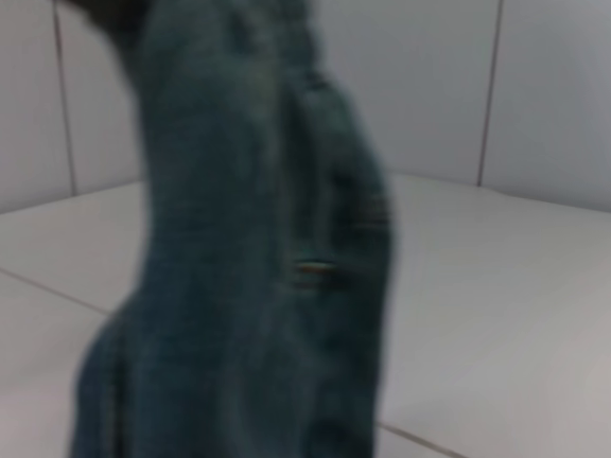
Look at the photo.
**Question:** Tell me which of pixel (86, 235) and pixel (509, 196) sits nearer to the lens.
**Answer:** Pixel (86, 235)

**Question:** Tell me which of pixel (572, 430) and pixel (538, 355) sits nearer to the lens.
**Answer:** Pixel (572, 430)

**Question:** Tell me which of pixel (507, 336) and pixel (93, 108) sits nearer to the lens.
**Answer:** Pixel (507, 336)

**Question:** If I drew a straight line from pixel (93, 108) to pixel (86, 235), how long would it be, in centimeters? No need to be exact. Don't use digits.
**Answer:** Seventeen centimetres

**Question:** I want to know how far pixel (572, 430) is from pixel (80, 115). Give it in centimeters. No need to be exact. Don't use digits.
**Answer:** Sixty-one centimetres

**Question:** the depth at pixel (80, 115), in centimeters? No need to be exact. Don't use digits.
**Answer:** Seventy-five centimetres

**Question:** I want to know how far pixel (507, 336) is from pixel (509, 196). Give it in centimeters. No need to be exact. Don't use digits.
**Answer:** Thirty-nine centimetres

